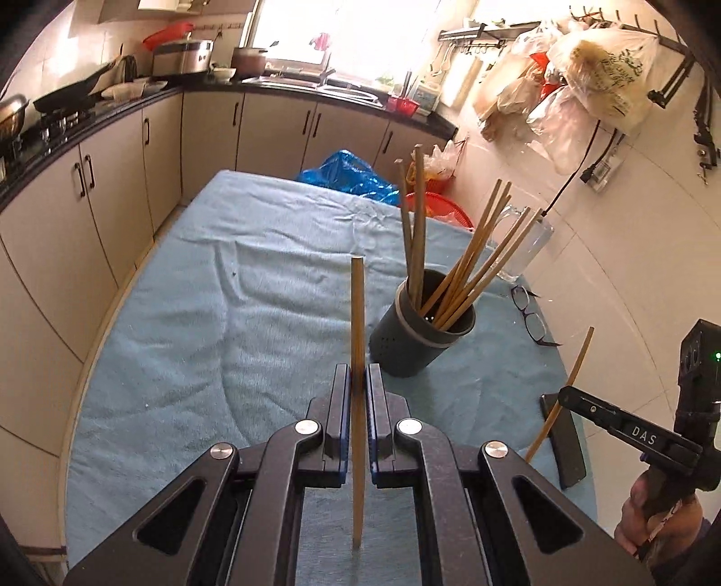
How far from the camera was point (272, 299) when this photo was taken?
1.044ft

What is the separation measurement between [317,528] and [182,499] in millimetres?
199

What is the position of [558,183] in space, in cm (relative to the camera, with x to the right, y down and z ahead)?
(56.5, -33.2, 58.4)

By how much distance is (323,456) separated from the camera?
0.222 ft

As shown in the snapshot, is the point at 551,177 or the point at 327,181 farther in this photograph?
the point at 327,181

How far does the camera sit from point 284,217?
1.402ft

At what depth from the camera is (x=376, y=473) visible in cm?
6.3

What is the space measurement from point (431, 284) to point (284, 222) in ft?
0.855

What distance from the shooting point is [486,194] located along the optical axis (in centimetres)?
92.8

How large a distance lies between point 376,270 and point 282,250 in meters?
0.141

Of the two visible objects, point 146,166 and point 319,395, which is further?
point 146,166

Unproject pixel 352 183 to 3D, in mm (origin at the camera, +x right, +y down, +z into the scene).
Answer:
(-20, -365, 812)

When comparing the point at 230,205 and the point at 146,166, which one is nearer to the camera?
the point at 230,205

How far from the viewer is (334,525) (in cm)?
18.1

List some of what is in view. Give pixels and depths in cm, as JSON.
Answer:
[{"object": "wooden chopstick", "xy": [357, 325], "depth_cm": 12.7}, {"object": "dark grey utensil holder", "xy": [422, 336], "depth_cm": 24.5}, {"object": "table", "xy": [225, 316], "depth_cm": 28.2}]

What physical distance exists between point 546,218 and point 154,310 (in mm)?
890

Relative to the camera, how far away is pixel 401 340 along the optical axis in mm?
262

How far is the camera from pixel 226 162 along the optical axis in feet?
4.079
